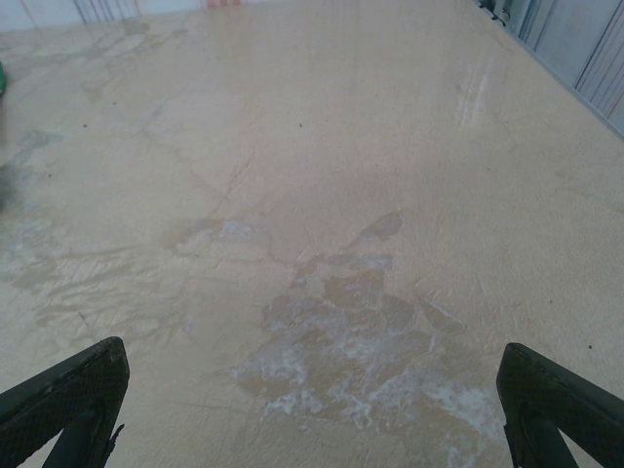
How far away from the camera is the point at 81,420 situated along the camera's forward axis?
0.08 metres

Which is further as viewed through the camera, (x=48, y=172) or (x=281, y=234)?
(x=48, y=172)

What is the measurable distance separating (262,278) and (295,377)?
0.165 ft

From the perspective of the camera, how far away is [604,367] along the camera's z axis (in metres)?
0.15

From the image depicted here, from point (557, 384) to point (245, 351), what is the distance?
0.390 feet

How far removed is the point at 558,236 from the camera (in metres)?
0.19

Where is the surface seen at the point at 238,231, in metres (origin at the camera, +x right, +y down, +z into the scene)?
(-0.038, 0.000, 0.204)

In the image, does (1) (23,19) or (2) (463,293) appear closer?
(2) (463,293)

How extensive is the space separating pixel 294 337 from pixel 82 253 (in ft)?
0.40

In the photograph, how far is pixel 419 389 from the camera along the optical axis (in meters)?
0.15

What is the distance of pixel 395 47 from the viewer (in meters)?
0.32

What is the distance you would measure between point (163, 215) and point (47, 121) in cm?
14.7

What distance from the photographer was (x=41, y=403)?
2.49 inches

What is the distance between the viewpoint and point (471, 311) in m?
0.17

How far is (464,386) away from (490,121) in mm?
181

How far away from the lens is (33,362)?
0.16 metres

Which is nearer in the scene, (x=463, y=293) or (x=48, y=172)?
(x=463, y=293)

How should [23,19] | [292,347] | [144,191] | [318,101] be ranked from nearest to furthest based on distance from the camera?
[292,347] → [144,191] → [318,101] → [23,19]

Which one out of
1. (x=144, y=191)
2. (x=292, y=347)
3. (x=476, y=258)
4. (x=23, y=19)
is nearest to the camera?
(x=292, y=347)

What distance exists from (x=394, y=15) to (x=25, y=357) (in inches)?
15.16

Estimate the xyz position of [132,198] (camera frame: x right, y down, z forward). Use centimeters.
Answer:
(-10.4, -1.9, 22.4)

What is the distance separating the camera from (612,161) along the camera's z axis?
0.23 metres

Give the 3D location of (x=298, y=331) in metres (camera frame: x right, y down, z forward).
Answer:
(-0.005, 0.044, 0.167)
